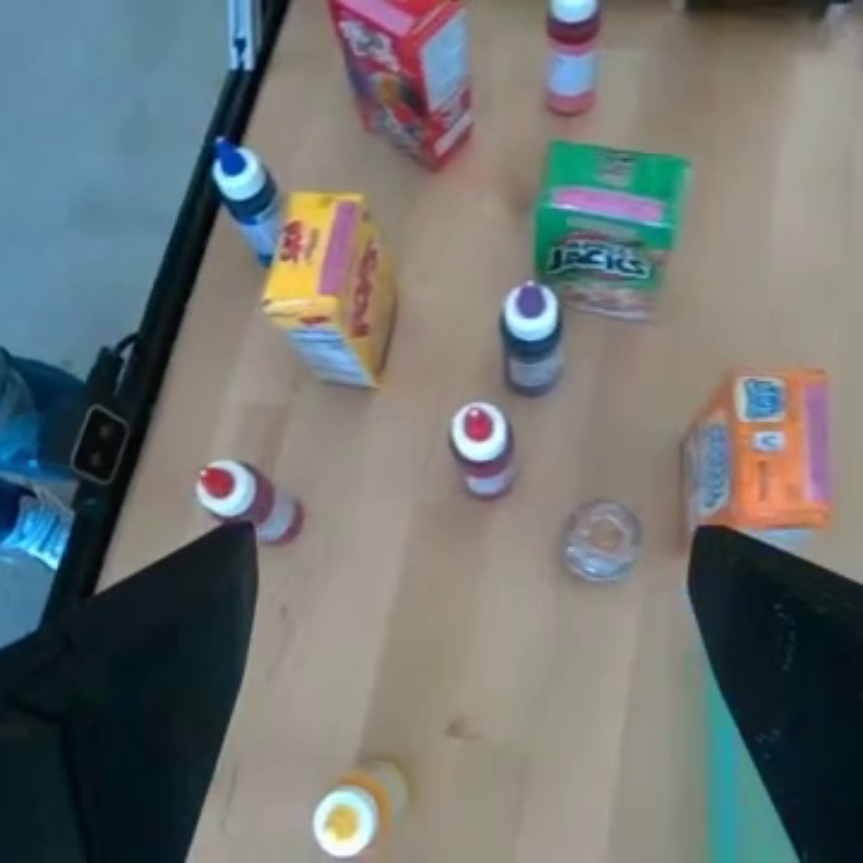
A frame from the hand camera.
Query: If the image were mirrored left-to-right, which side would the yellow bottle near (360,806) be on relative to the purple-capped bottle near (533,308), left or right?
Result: right
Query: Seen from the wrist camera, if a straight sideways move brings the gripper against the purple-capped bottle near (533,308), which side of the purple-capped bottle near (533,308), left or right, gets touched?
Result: left
